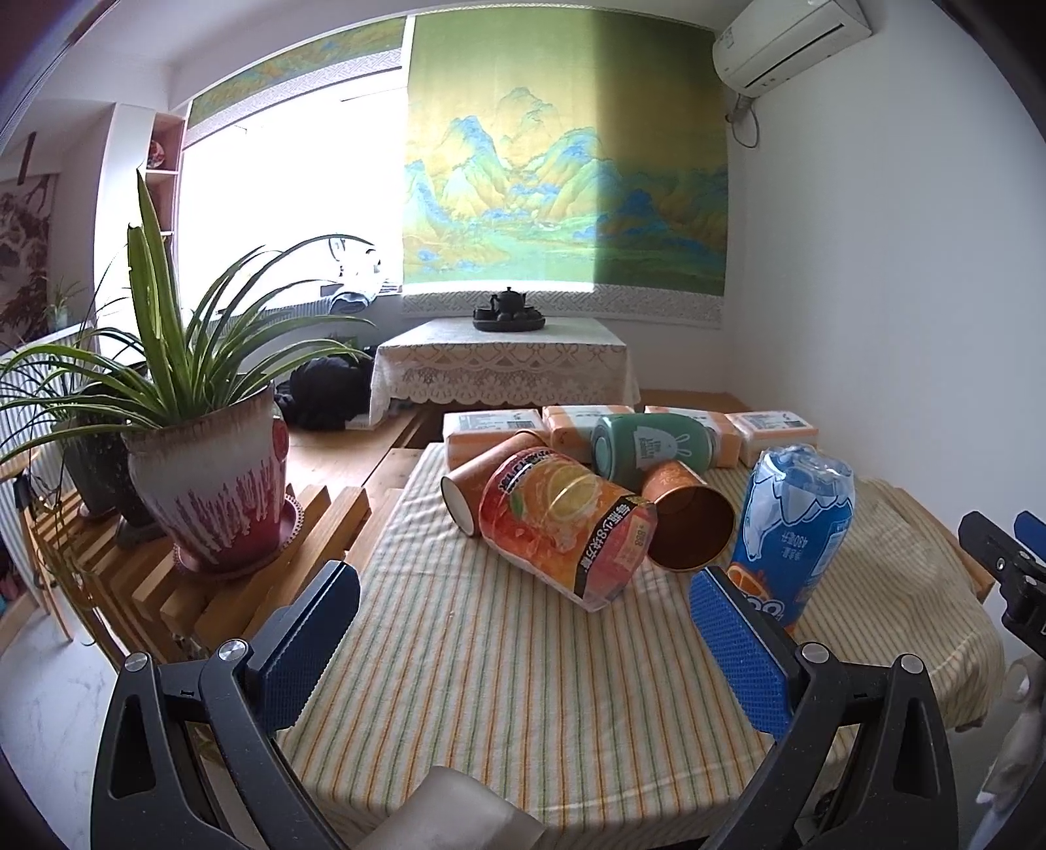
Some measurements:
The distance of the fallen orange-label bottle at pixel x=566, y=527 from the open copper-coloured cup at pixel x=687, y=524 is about 12.1 centimetres.
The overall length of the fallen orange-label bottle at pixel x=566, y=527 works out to 11.4 centimetres.
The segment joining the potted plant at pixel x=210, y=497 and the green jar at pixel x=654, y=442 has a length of 37.7 centimetres.
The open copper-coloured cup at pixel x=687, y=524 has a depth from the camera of 29.3 centimetres.
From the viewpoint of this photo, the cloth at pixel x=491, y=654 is 21.8 centimetres away.
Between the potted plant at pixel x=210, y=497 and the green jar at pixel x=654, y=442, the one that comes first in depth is the potted plant.
